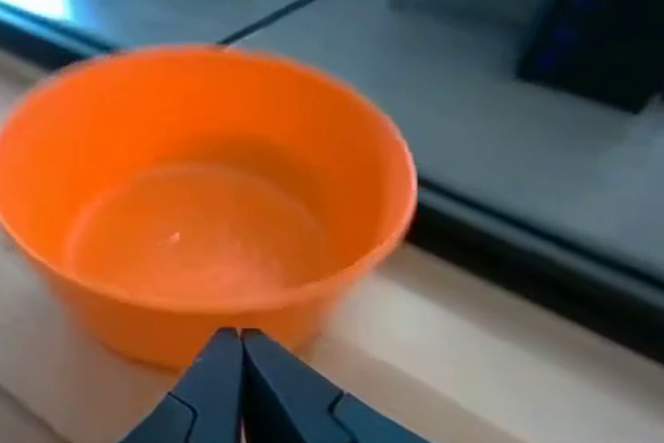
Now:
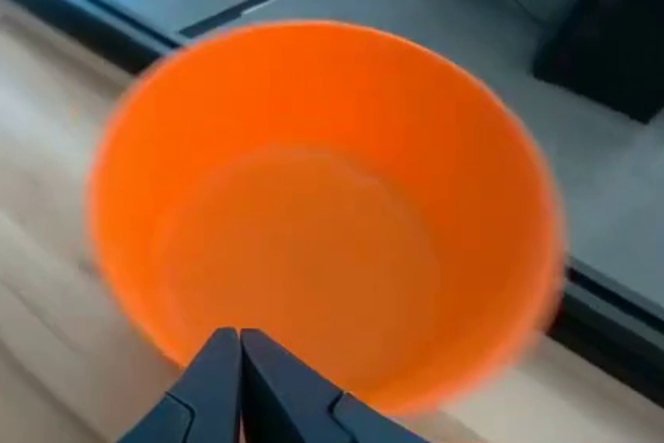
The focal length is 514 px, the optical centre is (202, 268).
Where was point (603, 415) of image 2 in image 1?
[535, 345]
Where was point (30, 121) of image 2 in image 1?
out of view
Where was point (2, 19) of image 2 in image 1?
out of view
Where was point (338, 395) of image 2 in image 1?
on the gripper
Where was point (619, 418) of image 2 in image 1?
[552, 346]
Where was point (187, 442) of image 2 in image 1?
on the gripper
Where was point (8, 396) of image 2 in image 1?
out of view
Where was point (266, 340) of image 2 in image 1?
on the gripper
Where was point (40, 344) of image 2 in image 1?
out of view
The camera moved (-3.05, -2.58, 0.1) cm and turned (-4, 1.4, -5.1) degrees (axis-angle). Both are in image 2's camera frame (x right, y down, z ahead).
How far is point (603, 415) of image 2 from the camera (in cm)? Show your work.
Same point in image 1: (535, 345)
Lens distortion: small
With the camera's turn undone = (535, 345) rotated by (4, -1.4, 5.1) degrees = (508, 336)
Disparity in x = 508 − 603 = -95 px
Pixels from centre = 508 − 202 = 306 px
Depth = (focal length × move right − pixels from centre × move ahead) ÷ disparity = (514 × (-3.05) − 306 × 0.1) ÷ (-95) = (-1567.7 − 30.6) ÷ (-95) = -1598.3 ÷ (-95) = 16.8 cm
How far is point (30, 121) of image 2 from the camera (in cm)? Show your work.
Same point in image 1: out of view, so can't triangulate
Estimated depth ≈ 22.5 cm
